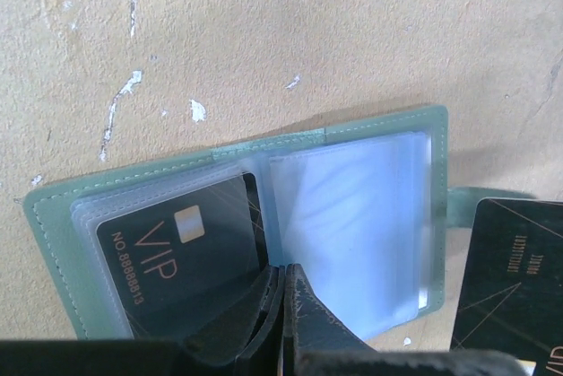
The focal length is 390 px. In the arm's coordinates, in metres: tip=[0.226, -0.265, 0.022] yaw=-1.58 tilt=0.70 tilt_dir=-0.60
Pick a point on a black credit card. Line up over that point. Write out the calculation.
Black credit card: at (184, 249)
Spot straight below the gripper: (272, 260)
Error right in the image ≈ -0.036 m
Error up in the image ≈ 0.017 m
Image right, in the arm's axes = (cos(yaw), sin(yaw)) = (cos(-1.58), sin(-1.58)) = (-0.009, -1.000)
Image up, in the arm's axes = (-sin(yaw), cos(yaw)) = (1.000, -0.009)
Move = error right × image right + error up × image up = -0.036 × (-0.009, -1.000) + 0.017 × (1.000, -0.009) = (0.017, 0.036) m
New position = tip + move = (0.226, -0.265) + (0.017, 0.036) = (0.243, -0.229) m
Distance to move = √(0.017² + 0.036²) = 0.040 m
Already lined up (within 0.02 m)? 0.040 ≥ 0.02, so no
